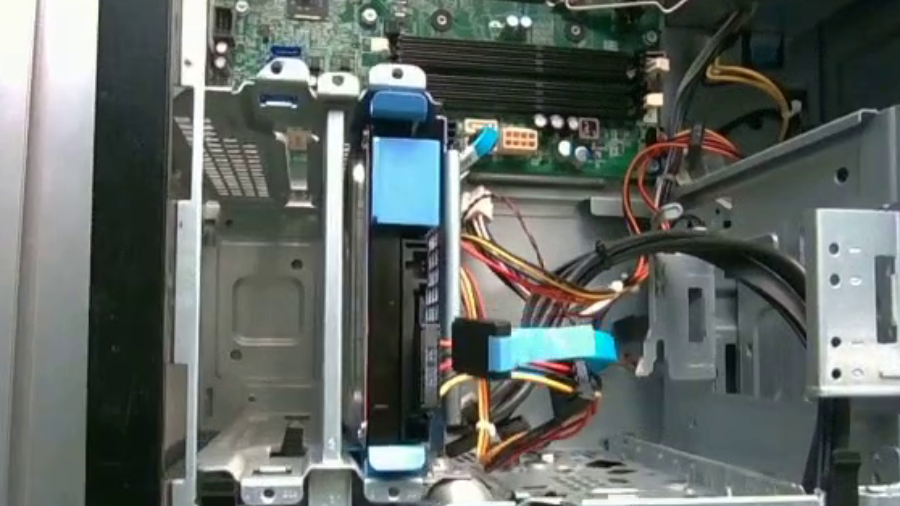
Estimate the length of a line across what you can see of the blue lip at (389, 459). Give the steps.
Physical size ≈ 1.7 cm
Edges: (366, 460), (426, 458)
Apparent size = √((426 - 366)² + (460 - 458)²) = 60 px
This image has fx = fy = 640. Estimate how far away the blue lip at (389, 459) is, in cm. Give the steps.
Depth = focal length · physical size / apparent size = 640 · 1.7 / 60 = 18.1 cm
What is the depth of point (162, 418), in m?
0.16
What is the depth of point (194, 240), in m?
0.17
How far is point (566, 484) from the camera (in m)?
0.26
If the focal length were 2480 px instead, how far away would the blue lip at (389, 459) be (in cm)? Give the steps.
Depth = focal length · physical size / apparent size = 2480 · 1.7 / 60 = 70.3 cm
